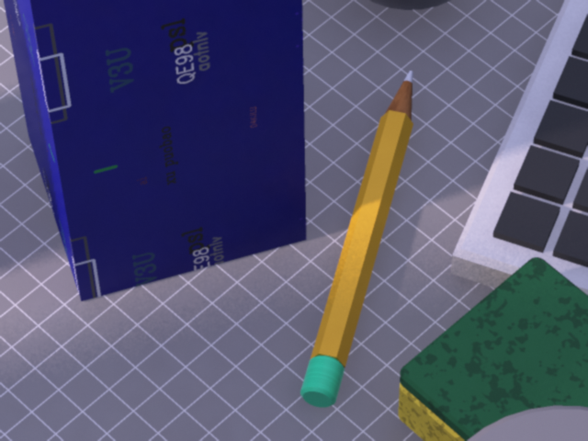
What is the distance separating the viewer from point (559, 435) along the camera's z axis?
0.497 meters

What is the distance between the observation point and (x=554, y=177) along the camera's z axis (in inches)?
27.16

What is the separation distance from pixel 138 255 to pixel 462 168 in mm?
110

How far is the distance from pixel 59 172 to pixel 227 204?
6.0 cm

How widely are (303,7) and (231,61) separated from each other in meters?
0.141

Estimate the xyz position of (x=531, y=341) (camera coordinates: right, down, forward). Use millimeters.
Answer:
(68, 35, 645)

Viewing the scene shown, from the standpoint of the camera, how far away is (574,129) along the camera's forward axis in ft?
2.298

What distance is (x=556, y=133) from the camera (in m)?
0.700

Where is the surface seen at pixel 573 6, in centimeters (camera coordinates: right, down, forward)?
(9.1, -7.0, 73.3)

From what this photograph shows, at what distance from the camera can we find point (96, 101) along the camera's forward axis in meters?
0.611

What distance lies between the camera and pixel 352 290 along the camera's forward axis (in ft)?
2.217

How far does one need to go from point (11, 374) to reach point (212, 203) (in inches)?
3.12

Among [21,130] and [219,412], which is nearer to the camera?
[219,412]

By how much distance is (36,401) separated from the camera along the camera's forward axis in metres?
0.667

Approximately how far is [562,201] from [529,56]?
7.2cm

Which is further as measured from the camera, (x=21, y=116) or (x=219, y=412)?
(x=21, y=116)

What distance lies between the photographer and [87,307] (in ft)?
2.249

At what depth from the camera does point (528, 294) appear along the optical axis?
654mm

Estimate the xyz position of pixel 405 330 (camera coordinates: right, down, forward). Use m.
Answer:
(0.034, 0.033, 0.679)

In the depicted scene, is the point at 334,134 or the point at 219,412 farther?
the point at 334,134
